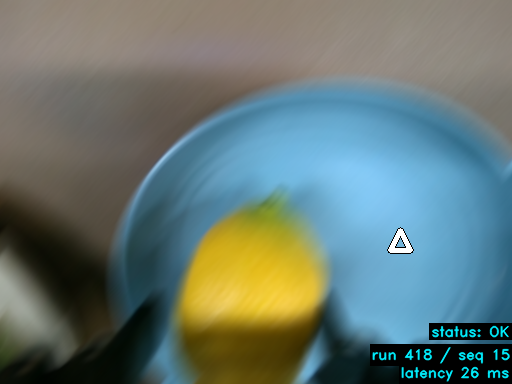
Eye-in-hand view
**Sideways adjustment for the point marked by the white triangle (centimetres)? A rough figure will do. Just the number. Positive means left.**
-8

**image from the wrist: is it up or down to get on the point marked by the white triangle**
up

